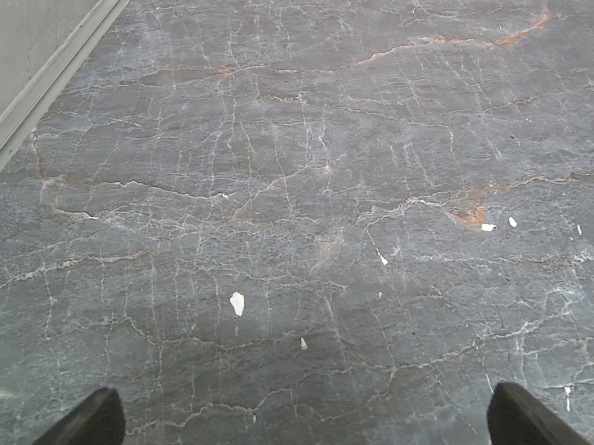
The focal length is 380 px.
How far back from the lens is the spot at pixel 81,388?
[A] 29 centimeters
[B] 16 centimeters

[B]

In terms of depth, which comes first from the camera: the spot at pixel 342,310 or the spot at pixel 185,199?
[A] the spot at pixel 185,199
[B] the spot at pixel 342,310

[B]

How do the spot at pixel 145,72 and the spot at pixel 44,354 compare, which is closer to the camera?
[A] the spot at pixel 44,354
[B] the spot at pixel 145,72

[A]

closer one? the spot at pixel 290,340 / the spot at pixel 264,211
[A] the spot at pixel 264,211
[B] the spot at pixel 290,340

[B]

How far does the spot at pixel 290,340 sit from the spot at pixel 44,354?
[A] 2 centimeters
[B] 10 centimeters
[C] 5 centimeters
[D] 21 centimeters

[B]

